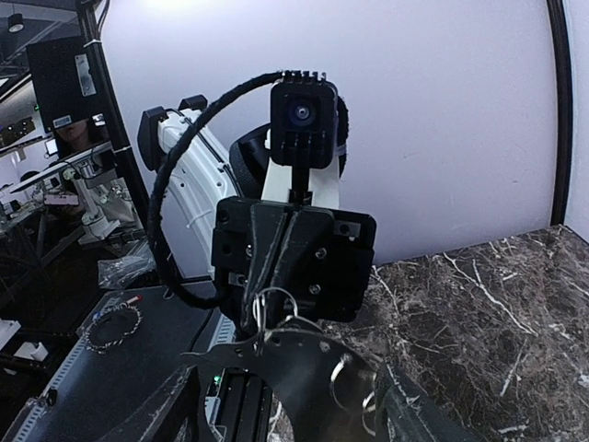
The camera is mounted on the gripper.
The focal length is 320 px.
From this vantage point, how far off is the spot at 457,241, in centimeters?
Somewhere near 67.8 cm.
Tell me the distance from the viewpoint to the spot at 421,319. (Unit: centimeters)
The camera is 48.3 cm from the spot at 421,319.
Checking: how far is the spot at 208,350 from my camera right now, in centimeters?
It's 52.9 cm away.
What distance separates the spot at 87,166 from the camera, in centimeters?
Around 75.4 cm.
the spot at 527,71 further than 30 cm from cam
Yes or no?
Yes
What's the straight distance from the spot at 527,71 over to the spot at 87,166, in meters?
Looks like 1.127 m.
